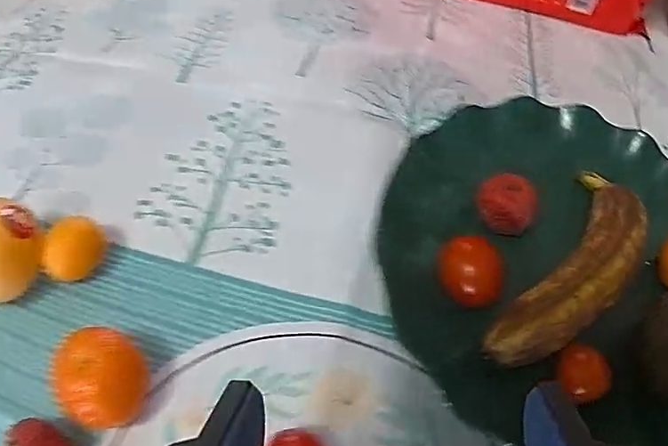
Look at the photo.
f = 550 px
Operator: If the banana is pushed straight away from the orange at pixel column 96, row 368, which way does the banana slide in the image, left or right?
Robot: right
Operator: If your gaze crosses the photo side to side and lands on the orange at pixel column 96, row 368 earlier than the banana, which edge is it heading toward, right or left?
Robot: right
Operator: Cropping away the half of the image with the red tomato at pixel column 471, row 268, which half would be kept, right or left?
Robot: left
